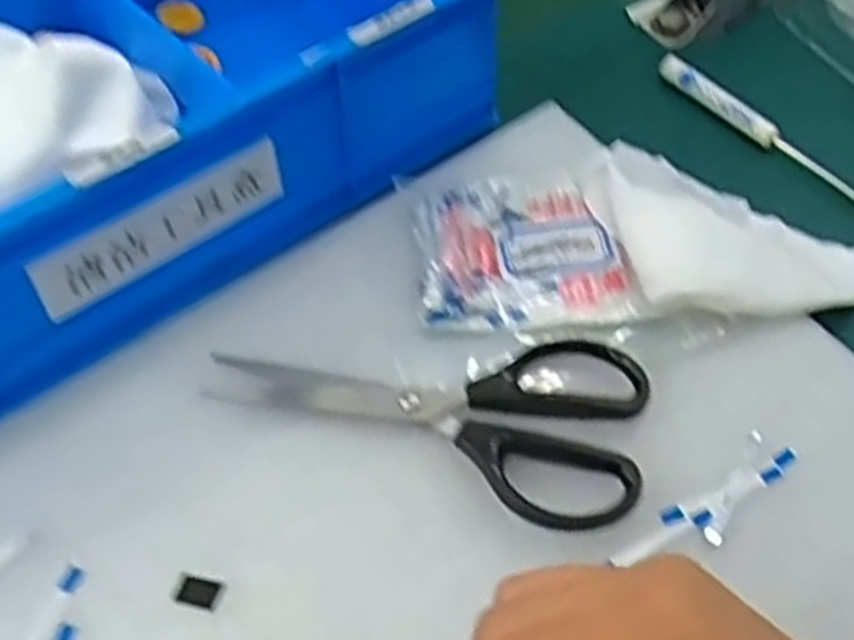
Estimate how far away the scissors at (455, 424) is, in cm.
38.7
